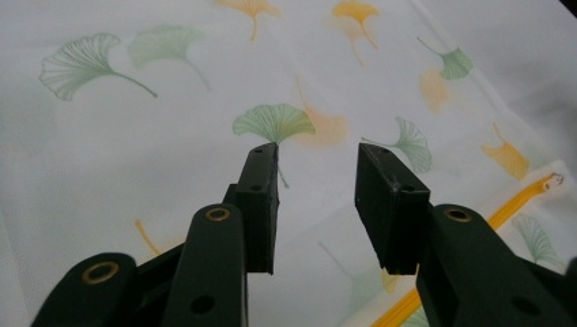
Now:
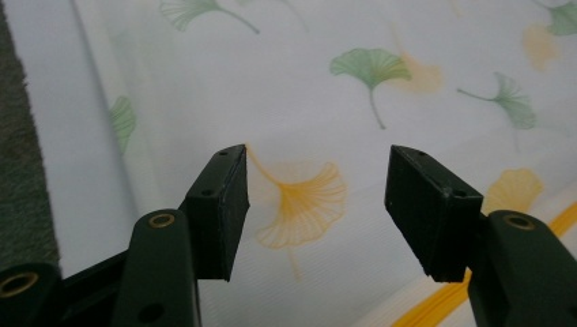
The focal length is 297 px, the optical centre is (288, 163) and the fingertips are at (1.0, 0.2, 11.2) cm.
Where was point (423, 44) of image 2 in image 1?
[328, 95]
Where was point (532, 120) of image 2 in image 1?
[430, 163]
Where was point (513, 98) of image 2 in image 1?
[413, 142]
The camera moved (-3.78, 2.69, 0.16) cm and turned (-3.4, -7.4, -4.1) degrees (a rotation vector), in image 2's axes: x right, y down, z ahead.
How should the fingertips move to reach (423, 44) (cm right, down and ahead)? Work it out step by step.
Same point in image 1: (328, 95)
Lens distortion: small
With the camera's turn undone = (328, 95) rotated by (3.4, 7.4, 4.1) degrees = (375, 79)
Parallax in x = 375 - 423 = -48 px
Pixels from centre = 375 - 288 = 87 px
Depth = (focal length × move right - pixels from centre × move ahead) / parallax = (297 × (-3.78) - 87 × 0.16) / (-48) = (-1122.66 - 13.92) / (-48) = -1136.58 / (-48) = 23.7 cm
Right of the camera ≈ 10.9 cm
Down from the camera ≈ -9.7 cm
From the fingertips = (right, down, depth) - fingertips = (10.9, -9.7, 23.7) - (1.0, 0.2, 11.2) = (9.9, -9.9, 12.5) cm
Is that point where the fingertips would close? no
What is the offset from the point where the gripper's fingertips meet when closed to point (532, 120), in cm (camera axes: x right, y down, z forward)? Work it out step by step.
Same point in image 1: (430, 163)
Lens distortion: small
With the camera's turn undone = (430, 163) rotated by (3.4, 7.4, 4.1) degrees = (481, 157)
Parallax in x = 481 - 532 = -51 px
Pixels from centre = 481 - 288 = 193 px
Depth = (focal length × move right - pixels from centre × move ahead) / parallax = (297 × (-3.78) - 193 × 0.16) / (-51) = (-1122.66 - 30.88) / (-51) = -1153.54 / (-51) = 22.6 cm
Right of the camera ≈ 18.8 cm
Down from the camera ≈ -3.3 cm
From the fingertips = (right, down, depth) - fingertips = (18.8, -3.3, 22.6) - (1.0, 0.2, 11.2) = (17.8, -3.5, 11.4) cm
Is that point where the fingertips would close? no
